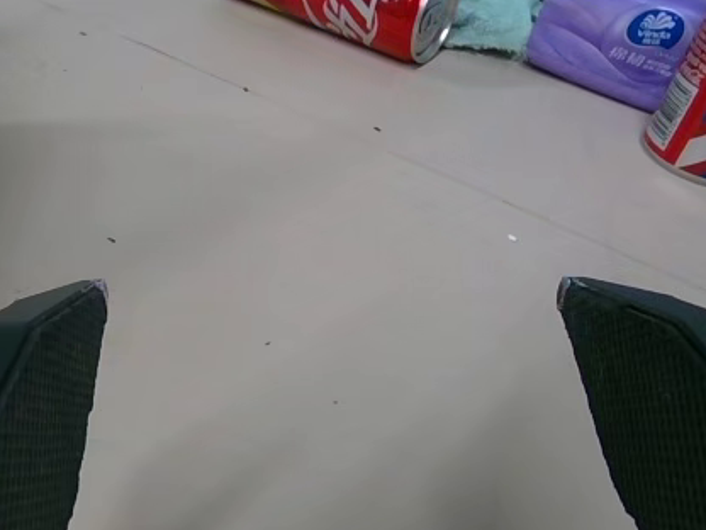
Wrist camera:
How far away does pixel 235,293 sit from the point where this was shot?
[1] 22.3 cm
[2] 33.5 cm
[1] 22.3 cm
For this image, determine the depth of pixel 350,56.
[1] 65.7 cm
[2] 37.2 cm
[2] 37.2 cm
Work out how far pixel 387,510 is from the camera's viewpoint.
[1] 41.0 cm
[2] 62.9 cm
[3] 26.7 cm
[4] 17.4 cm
[4] 17.4 cm
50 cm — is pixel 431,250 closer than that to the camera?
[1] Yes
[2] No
[1] Yes
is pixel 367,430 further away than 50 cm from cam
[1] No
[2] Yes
[1] No
